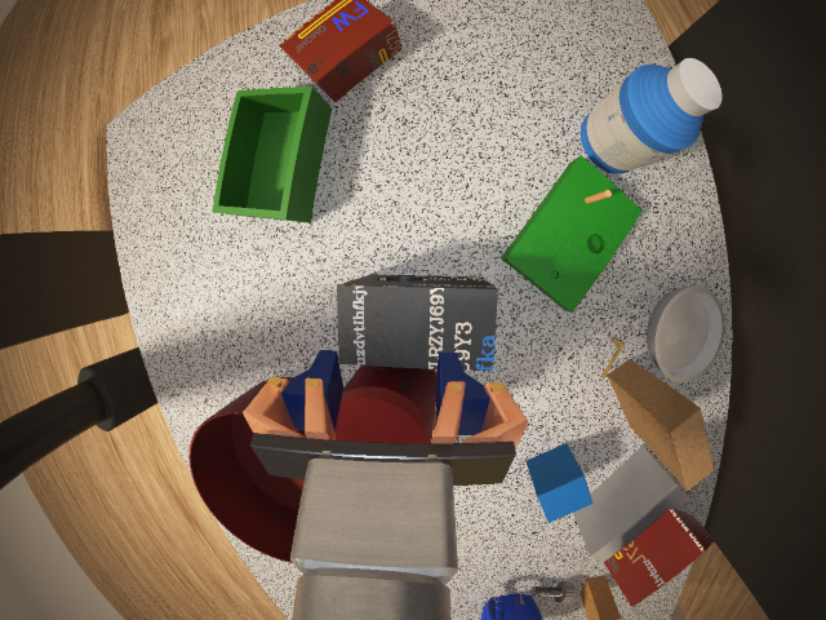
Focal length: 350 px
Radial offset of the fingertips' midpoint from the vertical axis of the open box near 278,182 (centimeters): 17 centimetres
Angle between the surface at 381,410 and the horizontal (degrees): 58 degrees
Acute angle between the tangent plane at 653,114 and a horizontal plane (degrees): 58 degrees
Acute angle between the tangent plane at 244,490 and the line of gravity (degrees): 1 degree
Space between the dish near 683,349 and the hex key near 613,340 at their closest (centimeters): 2 centimetres
